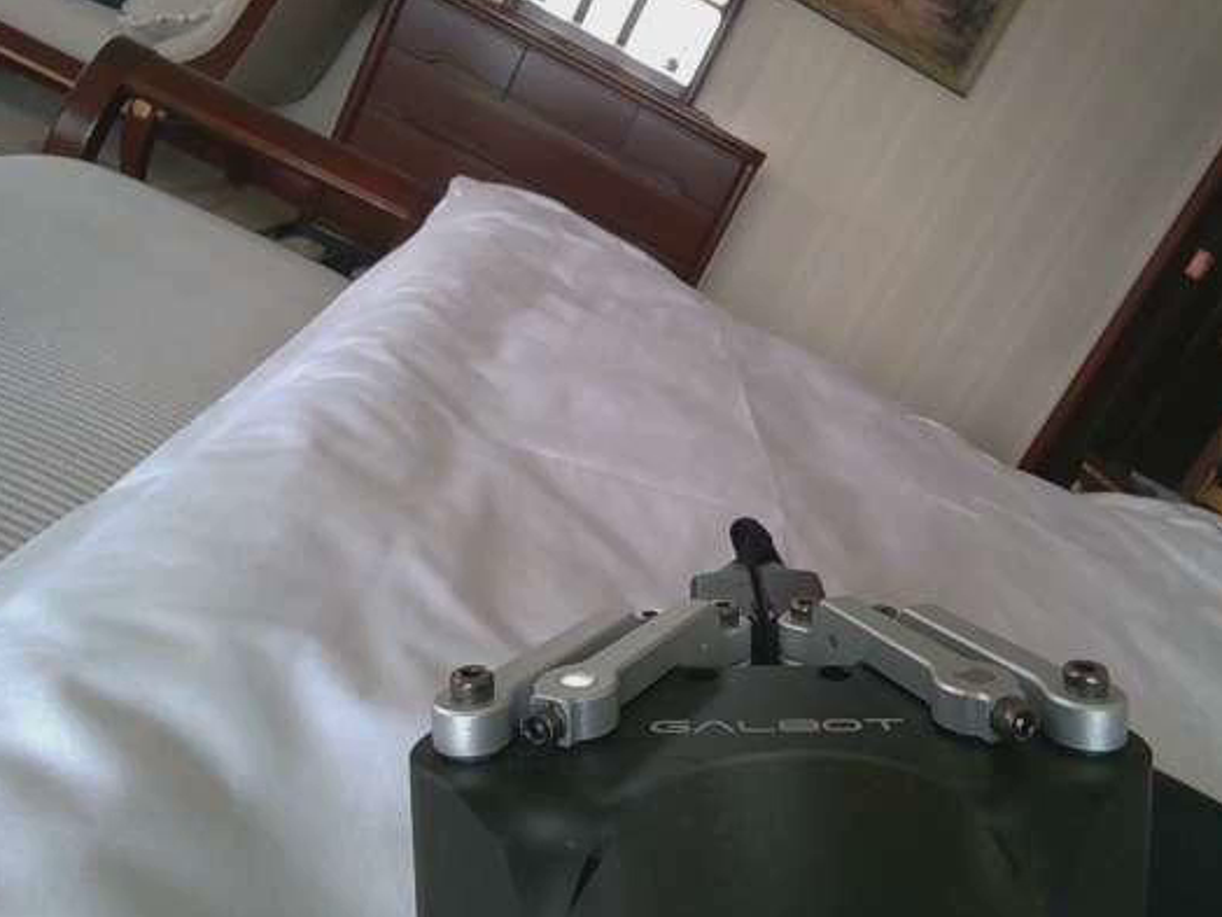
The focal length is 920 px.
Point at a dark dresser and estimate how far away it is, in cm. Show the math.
Location: (469, 89)
Edges: (369, 49), (722, 234)
Size in pixels = sqrt((722 - 369)**2 + (234 - 49)**2) = 399 px
Real size ~ 114.9 cm
Distance from the camera = focal length * real size / size in pixels = 920 * 114.9 / 399 = 264.9 cm
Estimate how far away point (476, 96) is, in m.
2.659
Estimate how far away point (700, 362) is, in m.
0.898
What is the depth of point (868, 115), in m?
3.265
